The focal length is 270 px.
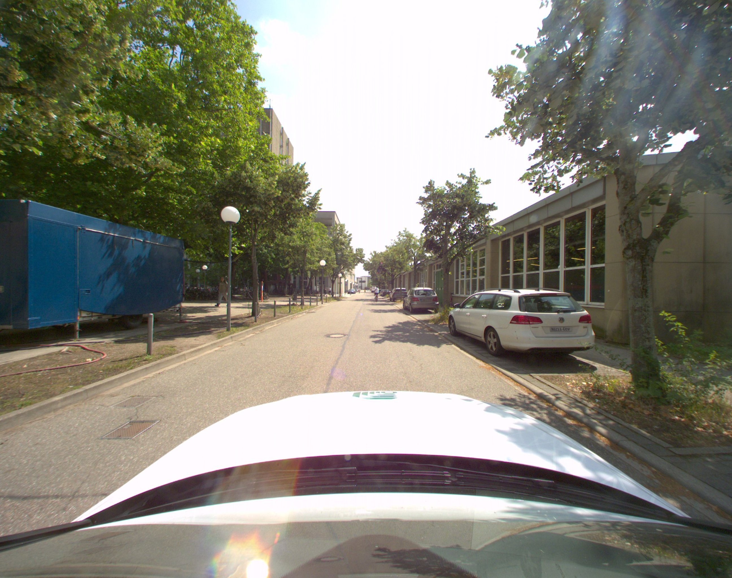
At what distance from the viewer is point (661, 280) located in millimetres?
7016

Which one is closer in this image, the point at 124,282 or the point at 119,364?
the point at 119,364

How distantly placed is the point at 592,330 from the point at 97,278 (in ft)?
37.4

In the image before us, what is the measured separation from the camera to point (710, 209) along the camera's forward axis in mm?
7013

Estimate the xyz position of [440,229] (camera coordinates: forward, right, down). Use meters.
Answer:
(13.41, 3.40, -2.78)

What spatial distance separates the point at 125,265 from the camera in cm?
771

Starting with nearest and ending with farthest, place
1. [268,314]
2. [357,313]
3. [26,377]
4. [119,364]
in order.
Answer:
1. [26,377]
2. [119,364]
3. [268,314]
4. [357,313]

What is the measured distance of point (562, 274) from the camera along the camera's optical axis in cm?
991

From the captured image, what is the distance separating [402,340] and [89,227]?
8459 mm

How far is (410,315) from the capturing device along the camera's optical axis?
1594 centimetres

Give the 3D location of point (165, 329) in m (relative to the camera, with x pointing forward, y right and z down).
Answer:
(8.32, -6.25, 1.27)

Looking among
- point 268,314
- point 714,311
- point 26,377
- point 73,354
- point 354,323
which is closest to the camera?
point 26,377

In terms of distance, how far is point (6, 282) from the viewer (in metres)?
5.49

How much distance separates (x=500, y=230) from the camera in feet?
39.8

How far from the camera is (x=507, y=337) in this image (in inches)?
219

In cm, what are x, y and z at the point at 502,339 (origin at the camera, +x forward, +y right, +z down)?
(573, 275, 107)

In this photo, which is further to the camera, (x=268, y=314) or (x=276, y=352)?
(x=268, y=314)

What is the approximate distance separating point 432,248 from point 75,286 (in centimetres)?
1329

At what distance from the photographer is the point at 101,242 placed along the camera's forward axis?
6993 millimetres

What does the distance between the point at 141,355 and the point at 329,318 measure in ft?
28.5

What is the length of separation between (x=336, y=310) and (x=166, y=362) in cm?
1378

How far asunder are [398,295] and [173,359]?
27.6 meters

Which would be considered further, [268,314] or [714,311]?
[268,314]
